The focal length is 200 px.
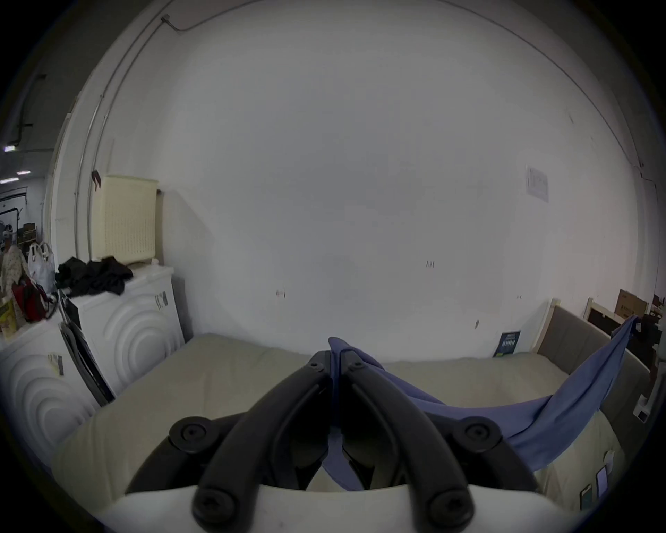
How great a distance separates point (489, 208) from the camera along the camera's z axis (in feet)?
2.283

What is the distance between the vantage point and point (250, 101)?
70.7 cm

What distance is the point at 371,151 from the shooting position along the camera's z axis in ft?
2.345

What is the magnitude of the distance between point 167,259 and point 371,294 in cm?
120.9

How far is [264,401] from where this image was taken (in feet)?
0.198

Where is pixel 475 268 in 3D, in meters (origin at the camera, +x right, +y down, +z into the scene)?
(0.653, 0.004, 0.758)

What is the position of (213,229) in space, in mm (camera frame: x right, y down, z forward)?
(-599, -190, 861)

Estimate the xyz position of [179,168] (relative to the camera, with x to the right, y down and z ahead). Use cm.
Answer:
(-88.1, -56.9, 81.4)

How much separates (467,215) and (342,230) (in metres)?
0.559

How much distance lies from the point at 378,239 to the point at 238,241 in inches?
24.96

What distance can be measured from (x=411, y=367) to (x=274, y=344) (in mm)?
687

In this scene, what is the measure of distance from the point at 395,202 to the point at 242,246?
27.72 inches

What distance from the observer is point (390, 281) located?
2.668 ft

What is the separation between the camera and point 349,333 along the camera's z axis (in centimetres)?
88.0

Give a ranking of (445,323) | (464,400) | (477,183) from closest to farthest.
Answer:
(464,400) < (477,183) < (445,323)

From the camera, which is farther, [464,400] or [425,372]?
[425,372]

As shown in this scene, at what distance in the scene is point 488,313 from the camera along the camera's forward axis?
31.14 inches

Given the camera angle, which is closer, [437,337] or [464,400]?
[464,400]

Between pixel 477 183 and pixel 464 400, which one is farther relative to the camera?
pixel 477 183

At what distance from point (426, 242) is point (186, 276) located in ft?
4.124

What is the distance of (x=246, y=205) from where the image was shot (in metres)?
0.818

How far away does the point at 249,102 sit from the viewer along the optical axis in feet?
2.321

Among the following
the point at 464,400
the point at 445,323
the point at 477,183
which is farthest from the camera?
the point at 445,323
